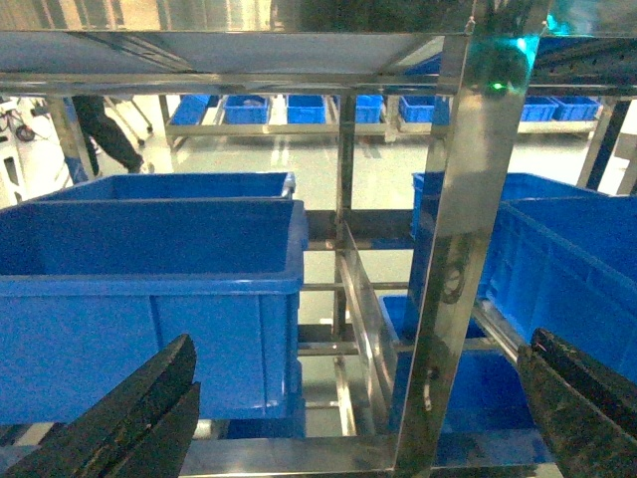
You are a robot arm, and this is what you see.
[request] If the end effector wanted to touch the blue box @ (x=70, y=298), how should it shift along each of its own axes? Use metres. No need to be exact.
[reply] Left 0.24m, down 0.16m, forward 0.22m
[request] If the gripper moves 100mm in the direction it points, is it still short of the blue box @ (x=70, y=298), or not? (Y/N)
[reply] Y
